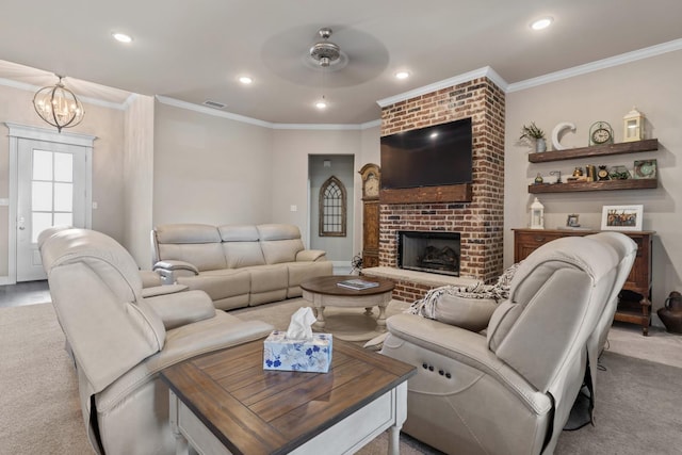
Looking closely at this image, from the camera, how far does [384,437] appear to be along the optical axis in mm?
1650

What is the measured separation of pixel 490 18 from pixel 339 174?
4.75 m

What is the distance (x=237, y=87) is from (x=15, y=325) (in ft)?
11.4

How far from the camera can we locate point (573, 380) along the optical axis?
60.0 inches

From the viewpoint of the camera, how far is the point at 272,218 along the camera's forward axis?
6.34 metres

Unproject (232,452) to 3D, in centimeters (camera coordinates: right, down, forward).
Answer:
(-25, 51, 77)

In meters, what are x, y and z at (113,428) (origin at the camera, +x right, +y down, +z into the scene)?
(-0.79, 0.70, 1.18)

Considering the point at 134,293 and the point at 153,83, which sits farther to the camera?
the point at 153,83

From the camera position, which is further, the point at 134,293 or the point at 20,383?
the point at 20,383

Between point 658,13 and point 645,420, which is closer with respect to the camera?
point 645,420

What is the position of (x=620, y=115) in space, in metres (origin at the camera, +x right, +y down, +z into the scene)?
(2.89, -1.16, 3.50)

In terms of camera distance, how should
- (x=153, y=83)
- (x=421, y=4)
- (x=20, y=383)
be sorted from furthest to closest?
(x=153, y=83)
(x=421, y=4)
(x=20, y=383)

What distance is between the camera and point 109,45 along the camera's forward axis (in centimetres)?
332

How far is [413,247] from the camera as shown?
4.75 meters

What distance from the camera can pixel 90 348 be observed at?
3.75 ft

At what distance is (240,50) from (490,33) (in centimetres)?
239

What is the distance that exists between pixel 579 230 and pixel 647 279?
0.67m

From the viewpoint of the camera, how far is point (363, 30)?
118 inches

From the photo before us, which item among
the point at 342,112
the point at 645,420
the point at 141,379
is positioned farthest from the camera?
the point at 342,112

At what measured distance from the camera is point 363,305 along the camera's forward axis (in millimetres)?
2791

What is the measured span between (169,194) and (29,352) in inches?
110

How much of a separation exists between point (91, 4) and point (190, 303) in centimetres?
256

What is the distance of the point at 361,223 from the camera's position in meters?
6.15
